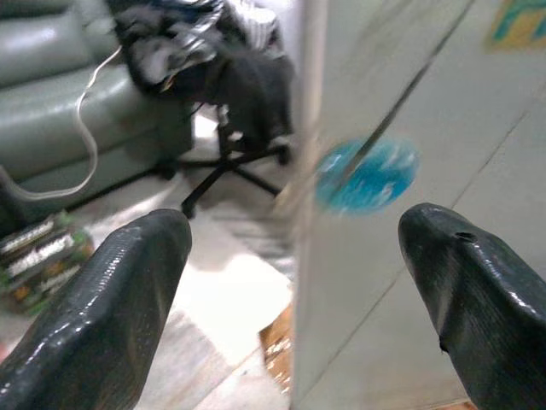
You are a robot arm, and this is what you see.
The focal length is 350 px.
From where this photo was taken, how far away is the spot at column 277, row 365 in centimeters? A rough figure will do. Number only. -> 84
From where this photo was taken, how far away is the spot at column 225, row 110 in centimeters? A rough figure will do. Number only. -> 95
From where this photo was taken, how far away is the spot at column 207, row 95 in centimeters? A rough figure will do. Number only. -> 94
From where this photo was taken, how far away is the spot at column 159, row 38 in centimeters? A rough figure will do. Number only. -> 85
From where this photo was taken, how far away is the spot at column 46, row 239 in centimeters? A rough figure will do. Number only. -> 95
From where this photo was taken, how far away is the spot at column 258, row 373 in centimeters? A rough figure will do. Number only. -> 83
Tell me how far into the scene the spot at column 263, row 102 sits, measured from the camera. (in centimeters) A rough figure will do. Number only. -> 90
Please estimate how far the spot at column 207, row 95 lies from the spot at column 46, row 239. (in centimeters) A rough figure will do. Number only. -> 59
